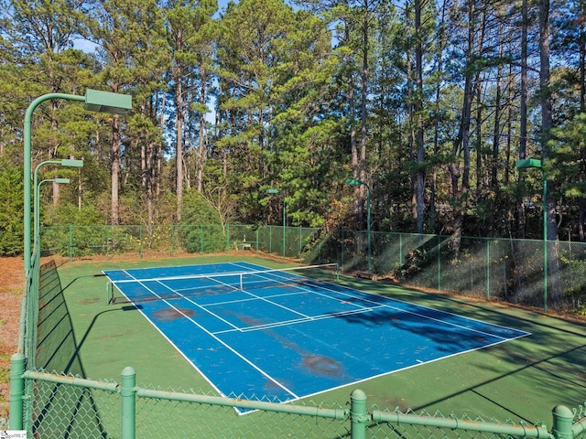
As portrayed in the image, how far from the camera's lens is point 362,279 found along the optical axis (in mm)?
20281

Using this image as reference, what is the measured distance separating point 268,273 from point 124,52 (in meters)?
21.5

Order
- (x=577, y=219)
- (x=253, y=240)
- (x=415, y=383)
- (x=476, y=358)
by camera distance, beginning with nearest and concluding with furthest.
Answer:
(x=415, y=383) → (x=476, y=358) → (x=577, y=219) → (x=253, y=240)

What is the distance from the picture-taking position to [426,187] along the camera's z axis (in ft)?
97.2

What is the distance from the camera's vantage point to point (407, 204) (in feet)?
91.9

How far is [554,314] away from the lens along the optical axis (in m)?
13.3

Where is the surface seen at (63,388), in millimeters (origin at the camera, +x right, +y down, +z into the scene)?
(-4024, 2964, 7059)

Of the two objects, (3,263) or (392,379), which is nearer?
(392,379)

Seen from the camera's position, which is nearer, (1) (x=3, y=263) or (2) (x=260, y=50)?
(1) (x=3, y=263)

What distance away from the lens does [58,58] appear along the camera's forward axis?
28516mm

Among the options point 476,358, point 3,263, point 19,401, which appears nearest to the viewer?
point 19,401

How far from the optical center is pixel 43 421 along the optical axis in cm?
561

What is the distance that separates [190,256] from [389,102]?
1856 cm

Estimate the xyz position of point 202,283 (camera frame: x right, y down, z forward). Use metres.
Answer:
(-4.15, 2.97, 18.52)

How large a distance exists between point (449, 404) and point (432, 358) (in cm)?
224

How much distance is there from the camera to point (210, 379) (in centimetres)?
780

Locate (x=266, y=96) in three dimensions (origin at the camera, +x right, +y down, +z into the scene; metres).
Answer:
(-2.04, -9.63, 31.45)

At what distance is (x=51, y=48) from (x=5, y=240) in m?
15.7

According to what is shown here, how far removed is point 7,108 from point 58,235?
10008 millimetres

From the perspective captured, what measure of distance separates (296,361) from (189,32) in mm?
32351

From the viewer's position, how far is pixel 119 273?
2097 cm

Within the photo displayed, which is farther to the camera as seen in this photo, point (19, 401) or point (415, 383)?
point (415, 383)

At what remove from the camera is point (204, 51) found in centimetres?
3662
